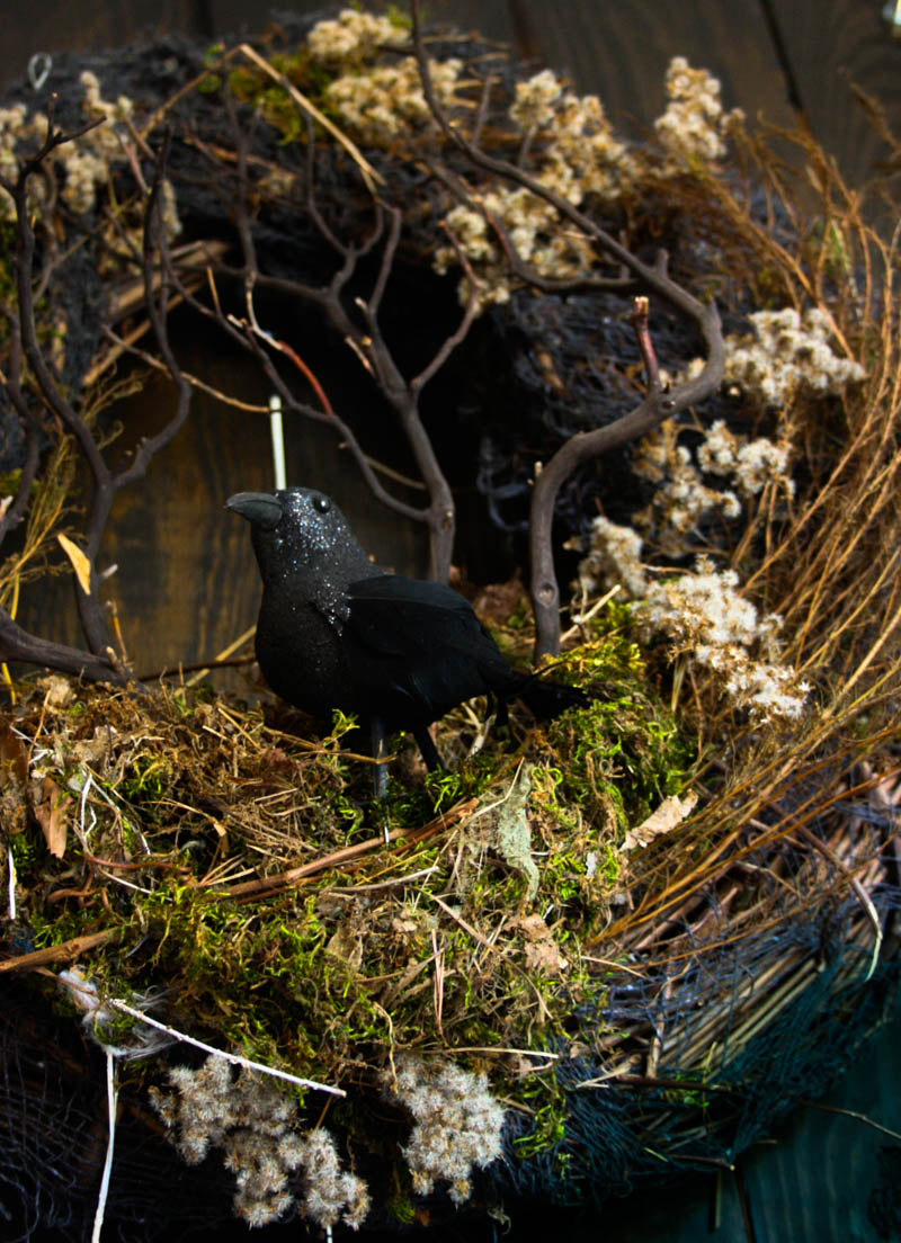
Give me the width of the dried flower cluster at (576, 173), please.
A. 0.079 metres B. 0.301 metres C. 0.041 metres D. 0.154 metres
A. 0.079 metres

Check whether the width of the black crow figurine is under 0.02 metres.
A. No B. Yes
A. No

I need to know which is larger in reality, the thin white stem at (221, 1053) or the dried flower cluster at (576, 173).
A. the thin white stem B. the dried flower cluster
B. the dried flower cluster

